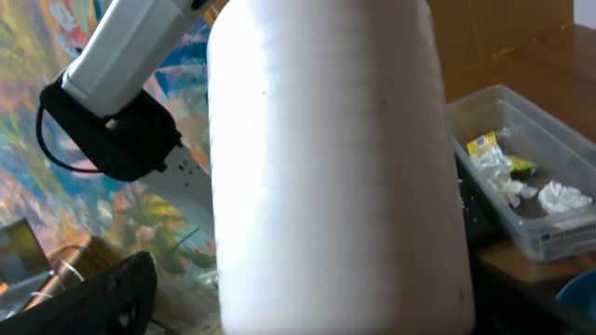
- the point at (33, 141) range from camera: 44 inches
- the point at (130, 247) range from camera: 57 inches
- the point at (115, 191) range from camera: 49 inches
- the point at (196, 221) range from camera: 16 inches
- the point at (168, 89) range from camera: 38 inches
- the point at (104, 320) range from camera: 3 inches
